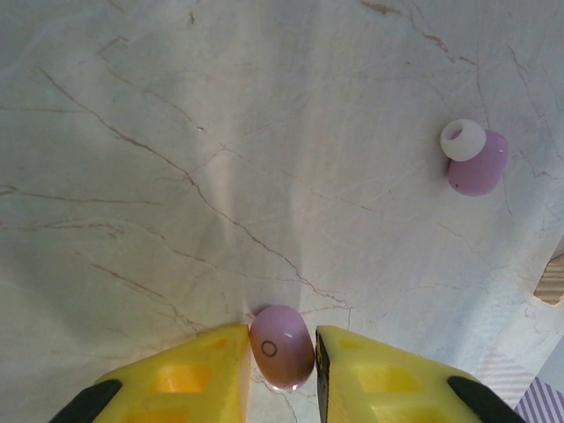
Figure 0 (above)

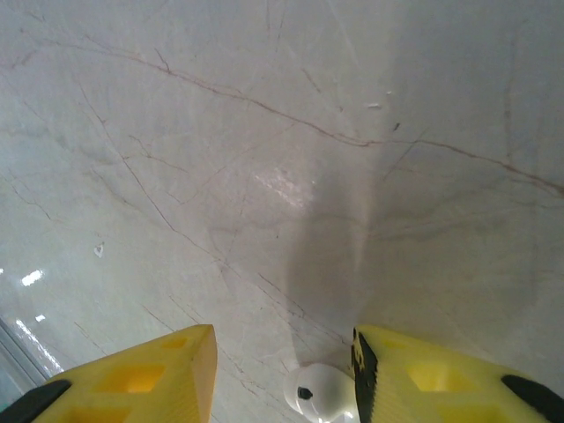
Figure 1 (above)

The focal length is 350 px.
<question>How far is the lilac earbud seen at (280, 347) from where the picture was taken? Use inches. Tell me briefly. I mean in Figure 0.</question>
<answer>Somewhere near 3.4 inches.</answer>
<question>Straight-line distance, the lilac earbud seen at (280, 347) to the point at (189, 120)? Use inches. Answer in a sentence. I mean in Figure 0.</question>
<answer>It comes to 2.3 inches.</answer>
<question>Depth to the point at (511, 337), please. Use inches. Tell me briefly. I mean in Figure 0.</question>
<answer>About 10.2 inches from the camera.</answer>
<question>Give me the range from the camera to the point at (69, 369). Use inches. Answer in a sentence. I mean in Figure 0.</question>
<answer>Its depth is about 2.8 inches.</answer>
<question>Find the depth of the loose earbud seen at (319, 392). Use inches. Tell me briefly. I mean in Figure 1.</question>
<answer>4.0 inches from the camera.</answer>
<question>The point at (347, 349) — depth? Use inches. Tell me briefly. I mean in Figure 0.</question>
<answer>Approximately 3.0 inches.</answer>
